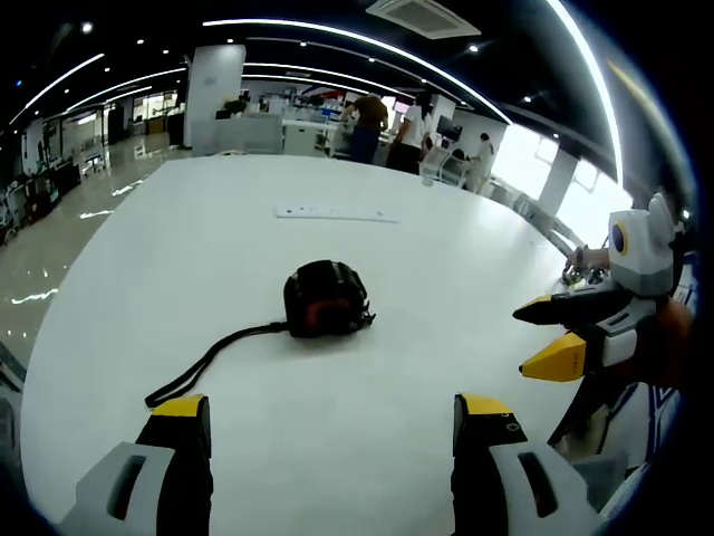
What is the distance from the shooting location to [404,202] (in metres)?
0.71

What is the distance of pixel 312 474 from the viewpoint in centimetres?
15.3

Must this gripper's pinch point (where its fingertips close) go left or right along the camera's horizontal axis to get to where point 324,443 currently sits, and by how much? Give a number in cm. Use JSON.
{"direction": "left", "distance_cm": 2.1}

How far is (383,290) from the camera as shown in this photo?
353 millimetres

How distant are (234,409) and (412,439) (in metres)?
0.17

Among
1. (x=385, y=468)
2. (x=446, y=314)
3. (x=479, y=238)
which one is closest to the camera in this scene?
(x=385, y=468)

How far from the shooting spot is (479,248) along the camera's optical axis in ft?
1.96

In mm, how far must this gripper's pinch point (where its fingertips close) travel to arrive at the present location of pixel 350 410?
114

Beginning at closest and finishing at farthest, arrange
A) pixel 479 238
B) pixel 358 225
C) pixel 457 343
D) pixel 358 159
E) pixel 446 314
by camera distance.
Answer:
1. pixel 457 343
2. pixel 446 314
3. pixel 358 225
4. pixel 479 238
5. pixel 358 159

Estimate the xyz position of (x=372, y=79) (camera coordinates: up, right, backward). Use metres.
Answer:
(5.392, 0.772, -4.558)

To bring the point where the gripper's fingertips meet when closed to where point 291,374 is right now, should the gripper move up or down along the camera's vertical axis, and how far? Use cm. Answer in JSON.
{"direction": "down", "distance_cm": 3.4}

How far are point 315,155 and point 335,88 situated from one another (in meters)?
3.79

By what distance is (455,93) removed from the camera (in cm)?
400.3

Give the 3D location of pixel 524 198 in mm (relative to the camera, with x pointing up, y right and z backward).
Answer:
(1786, 3839, -3682)

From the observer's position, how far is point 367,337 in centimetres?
28.2

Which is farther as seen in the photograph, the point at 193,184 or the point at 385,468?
the point at 193,184

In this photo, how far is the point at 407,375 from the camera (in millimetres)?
252

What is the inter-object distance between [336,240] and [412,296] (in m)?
0.17

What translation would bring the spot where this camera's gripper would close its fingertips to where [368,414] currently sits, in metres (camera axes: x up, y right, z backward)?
(-0.071, 0.022, -0.092)

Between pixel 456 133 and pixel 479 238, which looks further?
pixel 456 133

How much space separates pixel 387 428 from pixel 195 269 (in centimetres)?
31.9

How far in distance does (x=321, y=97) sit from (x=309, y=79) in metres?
0.67

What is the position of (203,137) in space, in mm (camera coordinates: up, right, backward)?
(641, -617, -771)

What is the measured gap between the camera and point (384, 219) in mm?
558

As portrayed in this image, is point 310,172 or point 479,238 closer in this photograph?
point 479,238

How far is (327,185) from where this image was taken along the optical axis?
2.160ft

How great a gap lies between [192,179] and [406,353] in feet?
2.28
